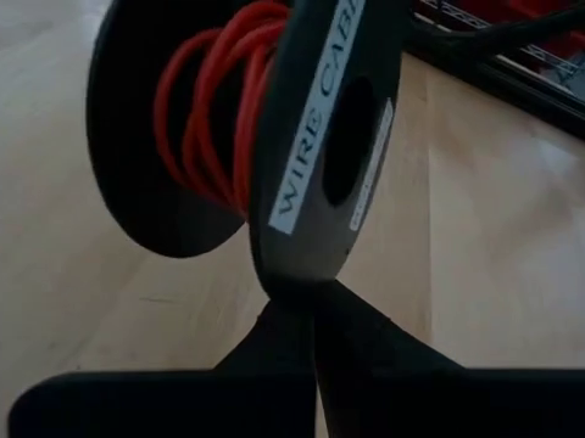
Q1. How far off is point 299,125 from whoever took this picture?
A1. 6.4 centimetres

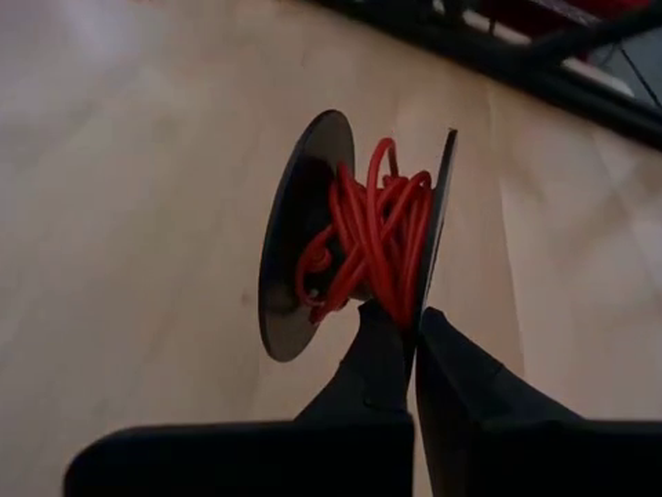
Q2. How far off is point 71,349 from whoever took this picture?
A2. 17.1 centimetres

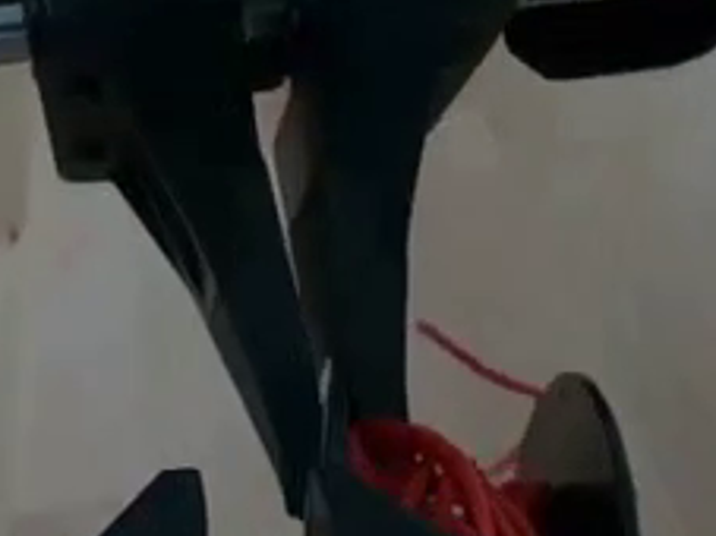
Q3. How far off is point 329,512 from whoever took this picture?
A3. 9.3 centimetres

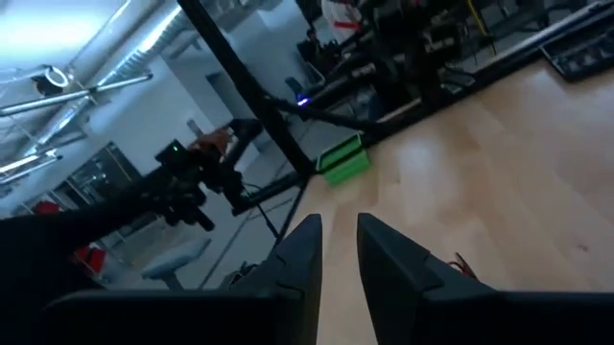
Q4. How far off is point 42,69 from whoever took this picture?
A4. 392.4 centimetres

